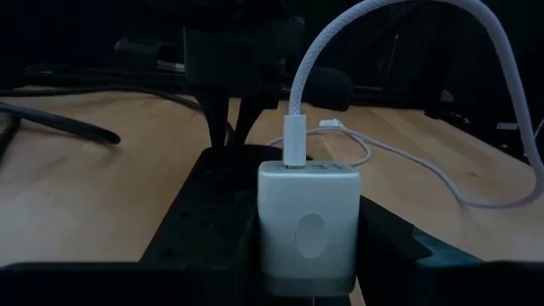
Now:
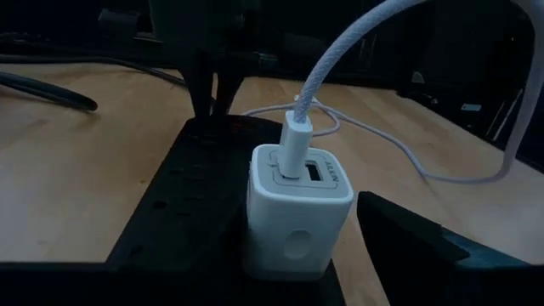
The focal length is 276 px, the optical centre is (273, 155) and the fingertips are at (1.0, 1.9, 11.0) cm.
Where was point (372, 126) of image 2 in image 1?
[402, 150]
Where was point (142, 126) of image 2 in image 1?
[165, 161]
